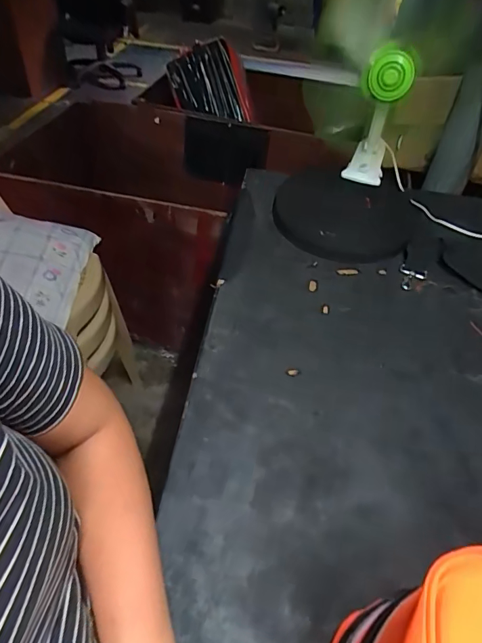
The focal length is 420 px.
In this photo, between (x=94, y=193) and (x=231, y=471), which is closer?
(x=231, y=471)

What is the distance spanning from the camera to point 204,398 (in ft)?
1.842

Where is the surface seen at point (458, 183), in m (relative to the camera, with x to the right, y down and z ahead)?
(0.668, -0.425, 1.299)

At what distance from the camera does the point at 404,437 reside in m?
0.545

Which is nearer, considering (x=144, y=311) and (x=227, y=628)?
(x=227, y=628)

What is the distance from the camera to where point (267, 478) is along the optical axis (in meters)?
0.492

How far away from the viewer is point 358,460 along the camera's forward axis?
0.515m

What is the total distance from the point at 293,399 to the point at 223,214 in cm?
69.1

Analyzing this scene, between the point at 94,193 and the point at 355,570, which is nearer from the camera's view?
the point at 355,570

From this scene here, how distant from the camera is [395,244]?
0.812 meters

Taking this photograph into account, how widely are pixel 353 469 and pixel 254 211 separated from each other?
53.9 cm

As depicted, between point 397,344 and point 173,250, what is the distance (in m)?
0.769

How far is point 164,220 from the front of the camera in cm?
118.5

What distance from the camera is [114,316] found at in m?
1.184

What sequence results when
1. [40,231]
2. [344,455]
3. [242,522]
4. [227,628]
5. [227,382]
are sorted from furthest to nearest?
[40,231]
[227,382]
[344,455]
[242,522]
[227,628]

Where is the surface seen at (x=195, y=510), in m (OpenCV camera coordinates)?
(-0.049, 0.207, 0.464)

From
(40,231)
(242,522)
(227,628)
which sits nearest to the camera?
(227,628)

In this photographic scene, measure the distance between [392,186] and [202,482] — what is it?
2.477 ft

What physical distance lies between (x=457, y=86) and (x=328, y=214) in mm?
594

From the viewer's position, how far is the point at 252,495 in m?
0.478

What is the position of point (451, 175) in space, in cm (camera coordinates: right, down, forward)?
(62.8, -43.6, 126.5)

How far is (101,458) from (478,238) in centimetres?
84.3

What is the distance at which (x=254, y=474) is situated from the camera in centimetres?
49.4
